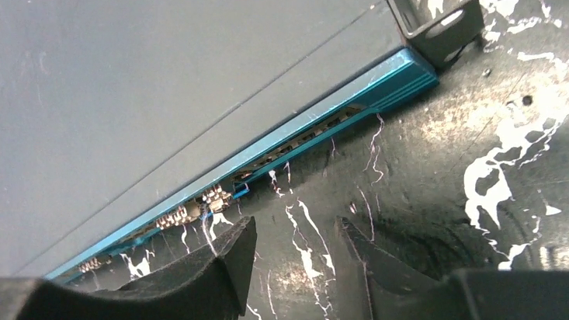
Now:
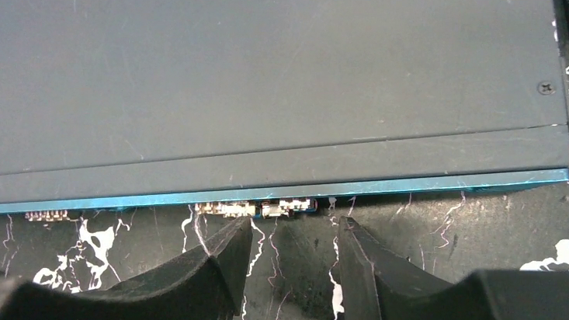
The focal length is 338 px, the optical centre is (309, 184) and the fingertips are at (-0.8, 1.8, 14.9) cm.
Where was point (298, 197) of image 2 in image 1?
[206, 188]
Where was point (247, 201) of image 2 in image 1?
[180, 206]
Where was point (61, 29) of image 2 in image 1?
[40, 125]
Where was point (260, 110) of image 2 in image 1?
[155, 126]
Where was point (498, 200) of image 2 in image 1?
[415, 107]
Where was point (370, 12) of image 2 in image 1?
out of view
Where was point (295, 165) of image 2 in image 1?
[189, 161]
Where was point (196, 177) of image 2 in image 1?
[138, 201]
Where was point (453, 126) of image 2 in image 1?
[285, 62]
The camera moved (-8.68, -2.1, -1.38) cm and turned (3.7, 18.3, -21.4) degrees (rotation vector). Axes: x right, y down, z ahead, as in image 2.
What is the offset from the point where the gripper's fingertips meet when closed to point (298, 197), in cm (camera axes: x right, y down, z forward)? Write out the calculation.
In image 1: (206, 188)
Lens distortion: small
Corrected for the turn = (206, 188) rotated by (-3.7, -18.3, 21.4) degrees = (76, 145)
Shift in x = 76 - 298 = -222 px
Pixels from centre = 76 - 309 = -233 px
Depth = (focal length · move right - pixels from centre · move ahead) / shift = (338 · (-8.68) - (-233) · (-1.38)) / (-222) = (-2933.84 - 321.54) / (-222) = -3255.38 / (-222) = 14.7 cm
Right of the camera = (x - centre x) · depth / focal length = (298 - 309) · 14.7 / 338 = -0.5 cm
Down from the camera = (y - centre y) · depth / focal length = (197 - 184) · 14.7 / 338 = 0.6 cm
Offset = (right, down, depth) - fingertips = (-0.5, 0.6, 14.7) - (-0.8, 1.8, 14.9) = (0.3, -1.2, -0.2) cm
If I closed now, would that point be between the fingertips? maybe
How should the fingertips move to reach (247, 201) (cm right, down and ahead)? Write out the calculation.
In image 1: (180, 206)
Lens distortion: small
Corrected for the turn = (180, 206) rotated by (-3.7, -18.3, 21.4) degrees = (32, 153)
Shift in x = 32 - 247 = -215 px
Pixels from centre = 32 - 309 = -277 px
Depth = (focal length · move right - pixels from centre · move ahead) / shift = (338 · (-8.68) - (-277) · (-1.38)) / (-215) = (-2933.84 - 382.26) / (-215) = -3316.1 / (-215) = 15.4 cm
Right of the camera = (x - centre x) · depth / focal length = (247 - 309) · 15.4 / 338 = -2.8 cm
Down from the camera = (y - centre y) · depth / focal length = (201 - 184) · 15.4 / 338 = 0.8 cm
Offset = (right, down, depth) - fingertips = (-2.8, 0.8, 15.4) - (-0.8, 1.8, 14.9) = (-2.0, -1.0, 0.5) cm
If I closed now, would that point be between the fingertips? maybe
